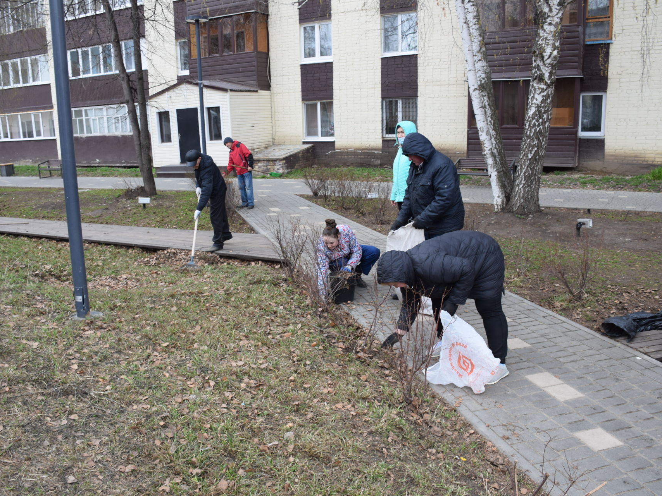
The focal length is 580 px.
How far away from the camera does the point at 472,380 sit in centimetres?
443

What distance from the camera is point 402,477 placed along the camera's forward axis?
3.40m

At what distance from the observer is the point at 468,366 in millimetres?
4453

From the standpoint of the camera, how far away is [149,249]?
9.22 meters

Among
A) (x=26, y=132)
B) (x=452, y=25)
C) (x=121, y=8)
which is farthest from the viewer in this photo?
(x=26, y=132)

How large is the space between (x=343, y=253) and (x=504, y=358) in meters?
2.10

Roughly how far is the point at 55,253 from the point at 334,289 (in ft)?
17.0

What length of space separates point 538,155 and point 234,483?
29.3 feet

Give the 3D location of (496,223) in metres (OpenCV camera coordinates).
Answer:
(2.94, -0.44, 10.37)

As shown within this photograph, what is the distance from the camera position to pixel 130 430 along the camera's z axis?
3546mm

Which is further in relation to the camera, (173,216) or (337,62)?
(337,62)

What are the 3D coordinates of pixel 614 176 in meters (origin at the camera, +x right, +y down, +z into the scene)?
(8.56, -2.17, 17.75)

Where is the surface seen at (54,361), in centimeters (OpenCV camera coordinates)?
(-208, 86, 430)

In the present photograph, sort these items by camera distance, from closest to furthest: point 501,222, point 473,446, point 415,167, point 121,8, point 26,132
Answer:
point 473,446, point 415,167, point 501,222, point 121,8, point 26,132

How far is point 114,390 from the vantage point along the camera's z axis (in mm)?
4009

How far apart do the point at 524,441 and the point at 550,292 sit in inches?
131

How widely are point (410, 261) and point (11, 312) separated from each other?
12.3 ft

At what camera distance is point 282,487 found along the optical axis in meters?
3.20

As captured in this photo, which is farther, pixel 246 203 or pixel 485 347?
pixel 246 203

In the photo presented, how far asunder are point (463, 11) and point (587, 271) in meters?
6.17

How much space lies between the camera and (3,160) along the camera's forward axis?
30516 millimetres

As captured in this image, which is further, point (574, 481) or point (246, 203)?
point (246, 203)

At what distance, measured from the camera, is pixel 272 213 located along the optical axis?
12.0 m
